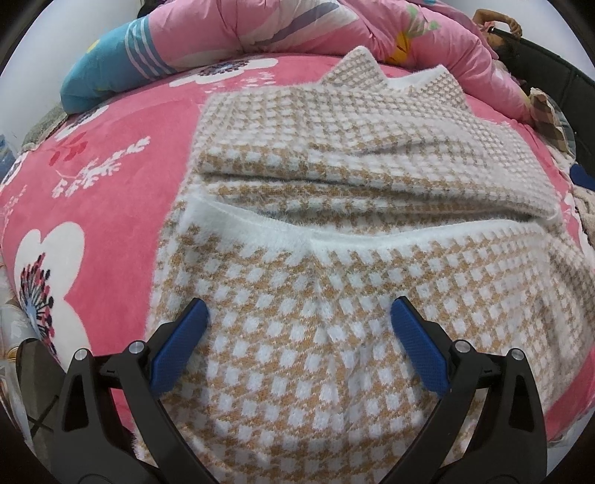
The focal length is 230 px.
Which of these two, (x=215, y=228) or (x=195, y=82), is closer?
(x=215, y=228)

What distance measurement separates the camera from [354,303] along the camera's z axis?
105mm

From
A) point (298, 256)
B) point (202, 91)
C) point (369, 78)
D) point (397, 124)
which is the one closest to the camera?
point (298, 256)

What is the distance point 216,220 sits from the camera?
4.68 inches

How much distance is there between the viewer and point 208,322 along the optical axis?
3.96 inches

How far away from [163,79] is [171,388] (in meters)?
0.67

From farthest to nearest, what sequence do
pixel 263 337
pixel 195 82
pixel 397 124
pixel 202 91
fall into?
1. pixel 195 82
2. pixel 202 91
3. pixel 397 124
4. pixel 263 337

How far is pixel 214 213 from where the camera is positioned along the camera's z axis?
12.0cm

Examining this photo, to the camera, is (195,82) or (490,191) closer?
(490,191)

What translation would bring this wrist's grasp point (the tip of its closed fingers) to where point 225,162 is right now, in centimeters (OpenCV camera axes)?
(-4.6, -8.2, 0.2)

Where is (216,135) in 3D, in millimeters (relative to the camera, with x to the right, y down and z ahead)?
(-63, -77, 154)

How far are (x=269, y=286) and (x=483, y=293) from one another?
0.398 ft

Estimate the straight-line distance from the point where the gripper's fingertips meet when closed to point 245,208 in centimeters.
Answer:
6.1

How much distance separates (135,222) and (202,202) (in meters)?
0.08

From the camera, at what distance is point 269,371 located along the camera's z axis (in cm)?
8.8

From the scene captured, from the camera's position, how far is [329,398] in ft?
0.27

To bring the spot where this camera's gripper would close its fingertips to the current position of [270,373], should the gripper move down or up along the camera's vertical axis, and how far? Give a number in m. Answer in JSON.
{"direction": "down", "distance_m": 0.025}

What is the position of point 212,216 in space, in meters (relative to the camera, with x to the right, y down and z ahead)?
(-0.048, -0.011, 0.119)

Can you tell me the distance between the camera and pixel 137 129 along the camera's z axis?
23.5cm

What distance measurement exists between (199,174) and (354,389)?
0.15m

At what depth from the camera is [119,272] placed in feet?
0.40

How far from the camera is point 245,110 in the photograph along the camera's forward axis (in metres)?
0.17

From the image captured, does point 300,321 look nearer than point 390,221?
Yes

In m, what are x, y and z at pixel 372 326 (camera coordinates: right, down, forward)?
(0.035, 0.043, 0.099)

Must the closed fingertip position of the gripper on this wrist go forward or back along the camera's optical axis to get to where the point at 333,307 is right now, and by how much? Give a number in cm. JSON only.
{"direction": "back", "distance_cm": 2.7}

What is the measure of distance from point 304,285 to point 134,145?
26.5 cm

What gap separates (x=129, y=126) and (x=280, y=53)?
1.453 ft
